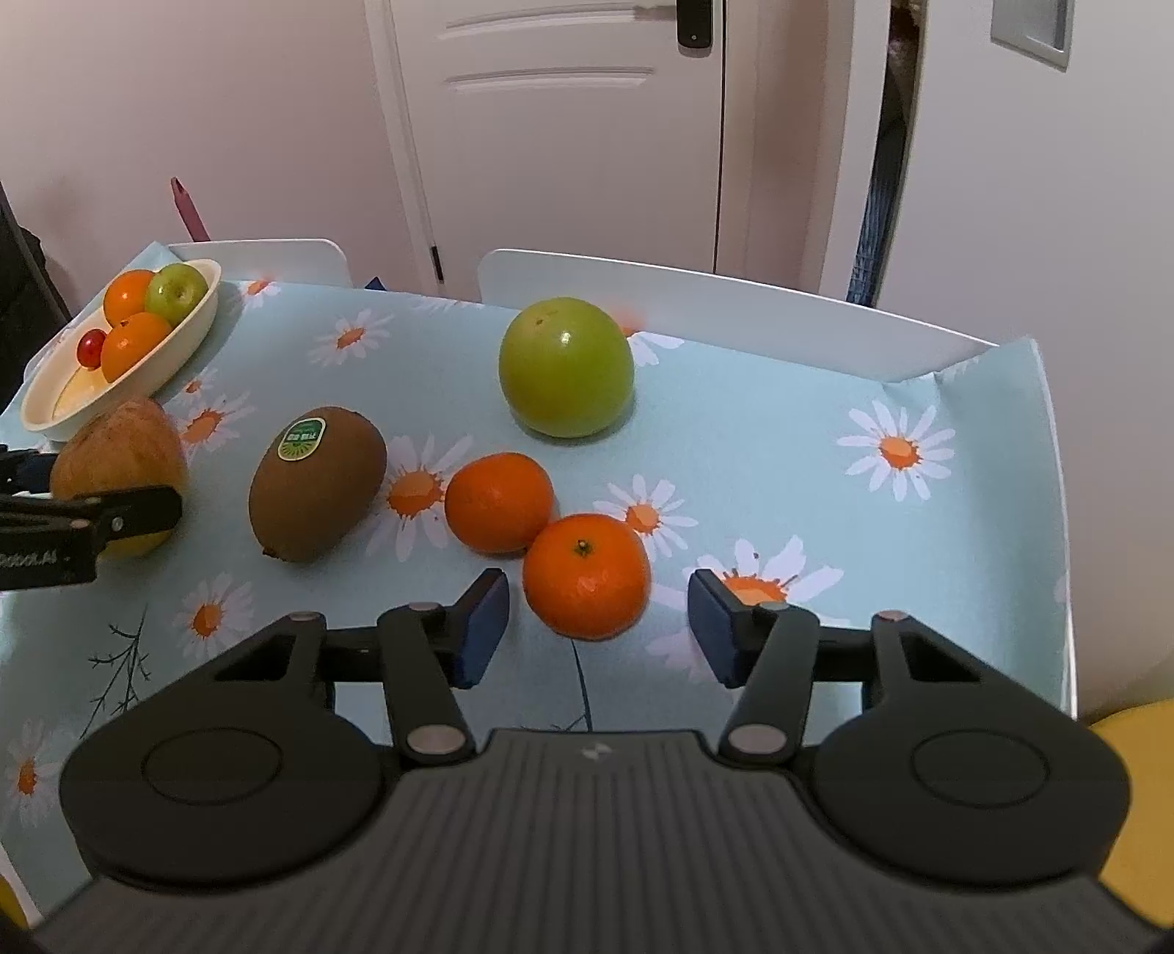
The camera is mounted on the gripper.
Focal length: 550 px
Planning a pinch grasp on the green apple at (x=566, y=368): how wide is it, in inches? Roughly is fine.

Somewhere near 2 in.

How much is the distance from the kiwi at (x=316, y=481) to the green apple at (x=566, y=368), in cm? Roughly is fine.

Looks like 10 cm.

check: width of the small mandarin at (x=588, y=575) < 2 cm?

No

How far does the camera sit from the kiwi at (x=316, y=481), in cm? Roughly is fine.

It's about 17 cm away.

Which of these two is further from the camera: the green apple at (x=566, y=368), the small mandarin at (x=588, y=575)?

I think the green apple.

